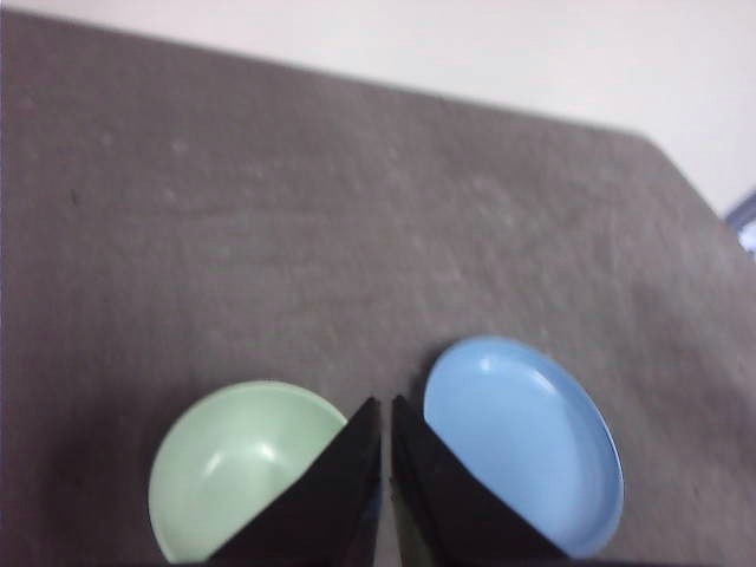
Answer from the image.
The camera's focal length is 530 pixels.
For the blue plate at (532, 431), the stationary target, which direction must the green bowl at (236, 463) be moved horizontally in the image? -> right
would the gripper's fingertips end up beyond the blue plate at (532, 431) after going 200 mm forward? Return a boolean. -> false
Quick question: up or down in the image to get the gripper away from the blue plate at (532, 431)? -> up
